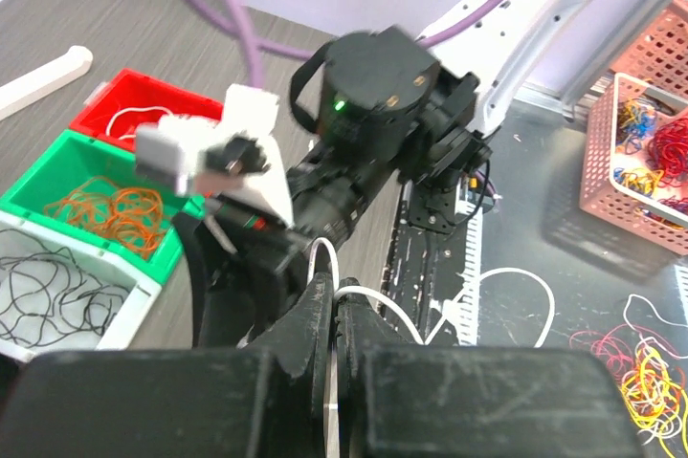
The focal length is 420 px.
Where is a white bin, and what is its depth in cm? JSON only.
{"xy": [75, 285], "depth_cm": 46.8}
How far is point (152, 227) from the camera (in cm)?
51.7
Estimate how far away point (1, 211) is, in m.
0.424
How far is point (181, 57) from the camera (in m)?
0.683
